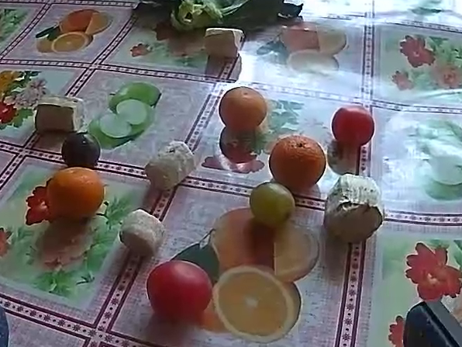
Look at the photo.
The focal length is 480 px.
### To bring the red round fruit at column 352, row 122 toward the red tomato at column 180, row 286, should the gripper drag it leftward in the image?
yes

### Would choosing the red round fruit at column 352, row 122 be an error if the request was for whichever of the red round fruit at column 352, row 122 and the red tomato at column 180, row 286 is further left in the image?
yes

### Reading the picture upward from its lower edge, which comes last, the red tomato at column 180, row 286 or the red round fruit at column 352, row 122?
the red round fruit

### If y increases upward from the bottom of the image, is the y of the red round fruit at column 352, row 122 minus the y of the red tomato at column 180, row 286 positive or negative?
positive

